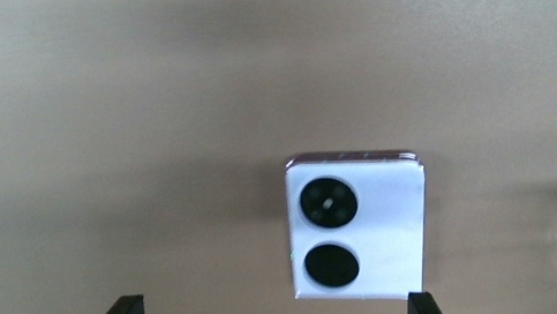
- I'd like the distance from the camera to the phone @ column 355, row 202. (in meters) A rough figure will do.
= 0.25
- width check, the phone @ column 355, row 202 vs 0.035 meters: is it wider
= Yes.
